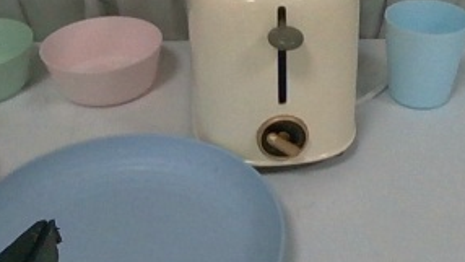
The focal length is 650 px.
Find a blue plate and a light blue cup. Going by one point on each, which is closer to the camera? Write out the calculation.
Blue plate: pixel (171, 227), depth ≈ 47.0 cm
Light blue cup: pixel (434, 56), depth ≈ 56.6 cm
Compare the depths: 47.0 < 56.6
Closer: blue plate
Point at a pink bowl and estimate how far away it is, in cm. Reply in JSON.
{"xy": [85, 51], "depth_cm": 67.5}
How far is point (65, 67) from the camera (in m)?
0.656
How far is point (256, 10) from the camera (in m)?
0.452
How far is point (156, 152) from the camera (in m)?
0.526
